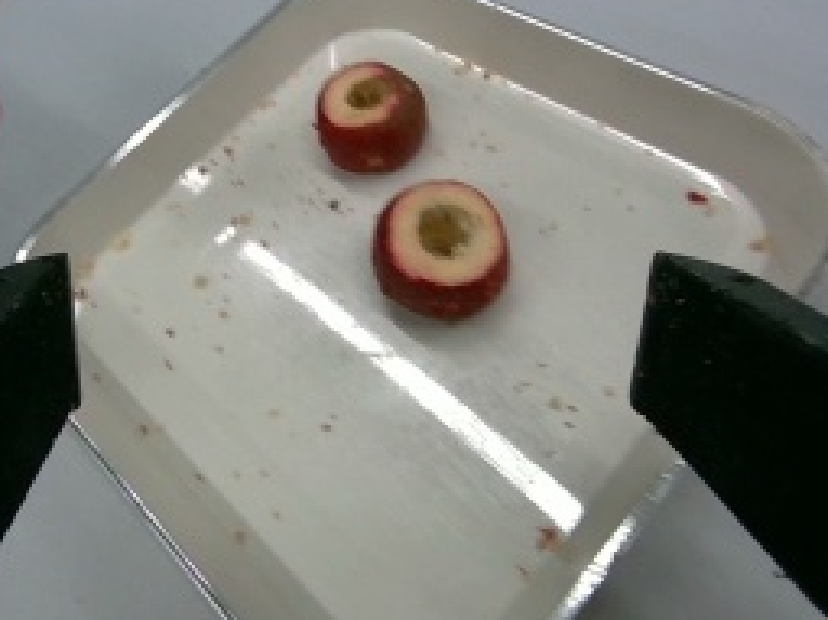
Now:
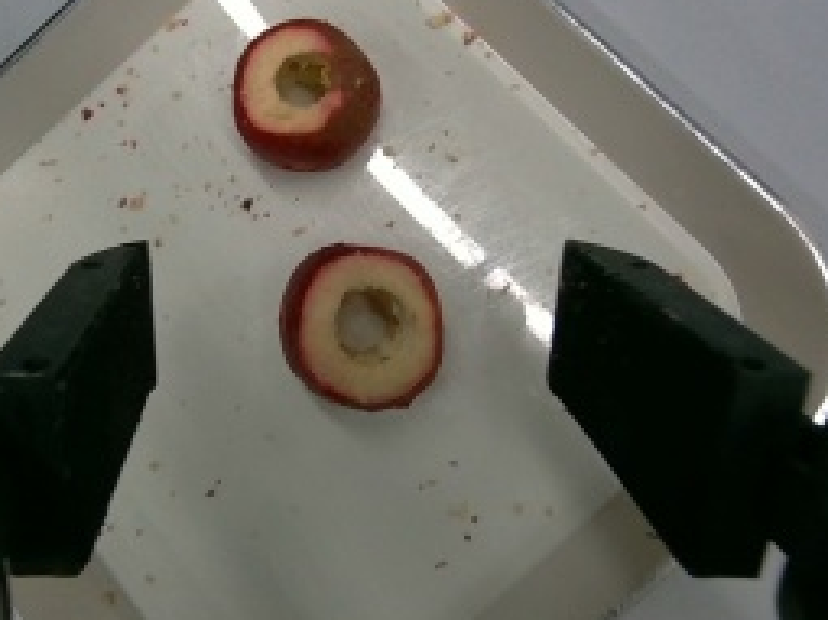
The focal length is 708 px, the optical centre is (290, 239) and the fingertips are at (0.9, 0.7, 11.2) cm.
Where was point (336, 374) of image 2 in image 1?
[423, 265]
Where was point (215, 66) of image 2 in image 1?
[300, 122]
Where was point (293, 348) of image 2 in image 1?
[385, 257]
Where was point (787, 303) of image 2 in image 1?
[785, 181]
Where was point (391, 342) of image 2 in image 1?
[465, 245]
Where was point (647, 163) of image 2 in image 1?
[643, 119]
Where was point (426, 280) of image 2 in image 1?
[485, 198]
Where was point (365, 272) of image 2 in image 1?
[434, 194]
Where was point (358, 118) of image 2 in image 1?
[412, 113]
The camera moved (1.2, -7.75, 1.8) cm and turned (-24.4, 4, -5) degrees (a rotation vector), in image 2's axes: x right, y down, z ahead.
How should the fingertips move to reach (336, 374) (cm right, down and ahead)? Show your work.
Match in image 1: (423, 265)
Lens distortion: small
Without the rotation = (423, 265) rotated by (24.4, -4, 5) degrees = (391, -39)
Parallax in y = -39 - 374 = -413 px
Pixels from centre = -39 - 239 = -278 px
Depth = (focal length × move down - pixels from centre × move ahead) / parallax = (708 × (-7.75) - (-278) × 1.8) / (-413) = (-5487 - (-500.4)) / (-413) = -4986.6 / (-413) = 12.1 cm
Right of the camera = (x - centre x) × depth / focal length = (336 - 290) × 12.1 / 708 = 0.8 cm
Down from the camera = (y - centre y) × depth / focal length = (374 - 239) × 12.1 / 708 = 2.3 cm
Offset = (right, down, depth) - fingertips = (0.8, 2.3, 12.1) - (0.9, 0.7, 11.2) = (-0.1, 1.6, 0.9) cm
Is that point where the fingertips would close? no
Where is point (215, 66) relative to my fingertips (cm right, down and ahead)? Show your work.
Match in image 1: (300, 122)
Lens distortion: small
Without the rotation = (300, 122) rotated by (24.4, -4, 5) degrees = (274, -235)
Parallax in y = -235 - 66 = -301 px
Pixels from centre = -235 - 239 = -474 px
Depth = (focal length × move down - pixels from centre × move ahead) / parallax = (708 × (-7.75) - (-474) × 1.8) / (-301) = (-5487 - (-853.2)) / (-301) = -4633.8 / (-301) = 15.4 cm
Right of the camera = (x - centre x) × depth / focal length = (215 - 290) × 15.4 / 708 = -1.6 cm
Down from the camera = (y - centre y) × depth / focal length = (66 - 239) × 15.4 / 708 = -3.8 cm
Offset = (right, down, depth) - fingertips = (-1.6, -3.8, 15.4) - (0.9, 0.7, 11.2) = (-2.5, -4.5, 4.2) cm
Is that point where the fingertips would close? no
